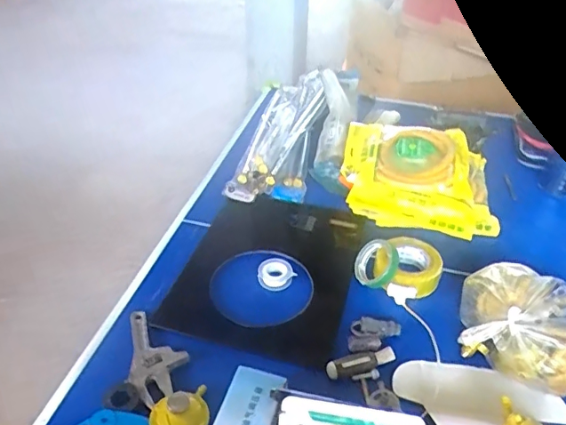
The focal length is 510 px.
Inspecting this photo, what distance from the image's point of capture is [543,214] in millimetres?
1264

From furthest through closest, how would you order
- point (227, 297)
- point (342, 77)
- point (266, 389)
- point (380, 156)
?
point (342, 77)
point (380, 156)
point (227, 297)
point (266, 389)

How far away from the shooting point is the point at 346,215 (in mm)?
1211

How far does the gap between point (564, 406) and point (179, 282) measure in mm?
697

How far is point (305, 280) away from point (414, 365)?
275 millimetres

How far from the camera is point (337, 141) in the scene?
4.450ft

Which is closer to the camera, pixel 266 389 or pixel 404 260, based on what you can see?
pixel 266 389

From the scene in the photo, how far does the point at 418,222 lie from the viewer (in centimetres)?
115.7

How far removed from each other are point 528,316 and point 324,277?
1.785 ft

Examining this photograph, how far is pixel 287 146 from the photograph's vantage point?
137.0cm

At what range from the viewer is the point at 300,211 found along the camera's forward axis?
126.0 centimetres

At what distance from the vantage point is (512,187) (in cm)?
132.7

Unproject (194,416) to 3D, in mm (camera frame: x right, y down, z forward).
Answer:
(-129, 296, 745)

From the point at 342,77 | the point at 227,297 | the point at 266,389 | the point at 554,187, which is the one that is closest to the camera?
the point at 266,389

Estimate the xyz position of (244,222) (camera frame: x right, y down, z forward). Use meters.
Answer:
(-0.092, 0.025, 1.242)

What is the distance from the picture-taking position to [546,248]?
1188mm

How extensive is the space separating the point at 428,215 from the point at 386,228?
106 mm

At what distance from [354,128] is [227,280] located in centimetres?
54.3

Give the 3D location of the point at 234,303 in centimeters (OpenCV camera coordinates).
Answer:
(-9.5, 17.8, 100.3)

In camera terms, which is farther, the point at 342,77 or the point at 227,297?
the point at 342,77

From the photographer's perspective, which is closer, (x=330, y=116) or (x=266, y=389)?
(x=266, y=389)

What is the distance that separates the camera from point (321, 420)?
0.635 m

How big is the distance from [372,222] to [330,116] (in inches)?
13.96
